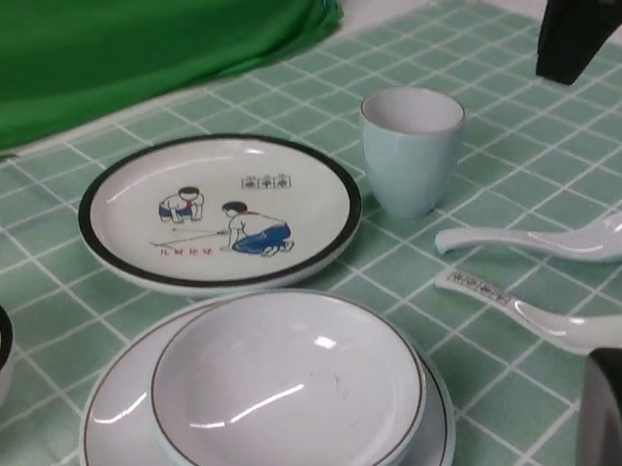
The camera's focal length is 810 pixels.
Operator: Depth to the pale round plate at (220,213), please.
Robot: 57.4cm
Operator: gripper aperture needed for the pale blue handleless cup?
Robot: 6.6cm
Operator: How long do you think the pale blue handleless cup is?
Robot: 9.5cm
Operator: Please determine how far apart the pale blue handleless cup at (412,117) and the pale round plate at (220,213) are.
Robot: 15.5cm
